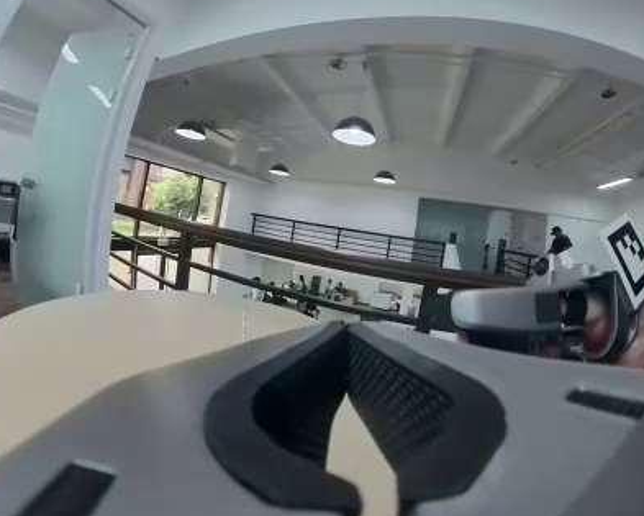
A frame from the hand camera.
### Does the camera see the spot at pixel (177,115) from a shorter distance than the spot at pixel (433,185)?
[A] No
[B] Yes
[B] Yes

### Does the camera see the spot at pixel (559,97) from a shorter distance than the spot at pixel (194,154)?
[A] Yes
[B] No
[A] Yes

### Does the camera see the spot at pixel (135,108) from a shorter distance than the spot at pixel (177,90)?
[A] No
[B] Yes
[B] Yes

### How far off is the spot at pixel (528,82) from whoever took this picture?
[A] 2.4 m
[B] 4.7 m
[A] 2.4 m

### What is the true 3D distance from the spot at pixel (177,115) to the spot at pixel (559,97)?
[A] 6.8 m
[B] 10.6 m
[A] 6.8 m

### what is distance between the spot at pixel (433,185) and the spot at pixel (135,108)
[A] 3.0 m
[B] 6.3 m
[B] 6.3 m

